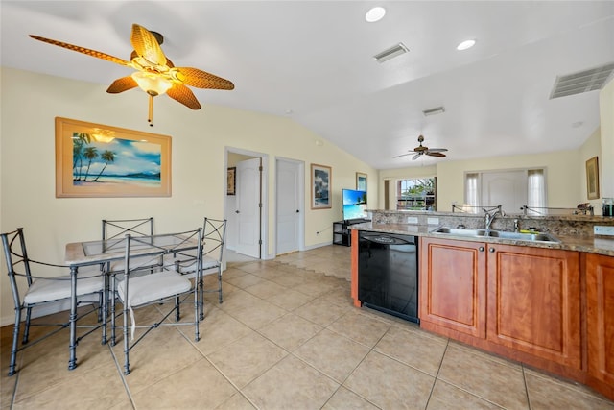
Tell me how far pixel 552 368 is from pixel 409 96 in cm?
344

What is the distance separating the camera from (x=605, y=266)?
1.31 m

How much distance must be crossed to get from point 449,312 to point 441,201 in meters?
5.89

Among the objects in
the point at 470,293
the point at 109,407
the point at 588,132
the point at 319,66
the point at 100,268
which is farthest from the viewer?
the point at 588,132

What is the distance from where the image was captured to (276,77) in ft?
9.27

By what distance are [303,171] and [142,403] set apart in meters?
4.30

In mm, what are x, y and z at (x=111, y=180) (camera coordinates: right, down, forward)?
(-2281, -291, 2680)

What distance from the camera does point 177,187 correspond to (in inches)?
127

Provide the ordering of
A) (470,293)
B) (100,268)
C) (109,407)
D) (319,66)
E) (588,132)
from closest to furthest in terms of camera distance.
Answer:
(109,407) < (470,293) < (100,268) < (319,66) < (588,132)

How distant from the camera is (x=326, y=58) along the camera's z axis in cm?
243

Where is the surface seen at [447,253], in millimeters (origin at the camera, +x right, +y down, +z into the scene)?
(1154, 394, 1883)

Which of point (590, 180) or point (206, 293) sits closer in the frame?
point (206, 293)

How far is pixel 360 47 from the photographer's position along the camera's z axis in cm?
226

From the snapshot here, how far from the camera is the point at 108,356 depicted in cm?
172

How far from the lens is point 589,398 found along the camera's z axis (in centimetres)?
135

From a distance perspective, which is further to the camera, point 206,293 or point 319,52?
point 206,293

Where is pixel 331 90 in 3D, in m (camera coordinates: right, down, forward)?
(0.34, -1.61, 3.23)

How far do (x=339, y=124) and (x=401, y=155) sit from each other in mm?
2553

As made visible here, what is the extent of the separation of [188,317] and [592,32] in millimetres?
4753

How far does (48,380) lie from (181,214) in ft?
6.72

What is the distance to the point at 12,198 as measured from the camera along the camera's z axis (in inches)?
85.4

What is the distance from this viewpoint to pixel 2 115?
2104 millimetres
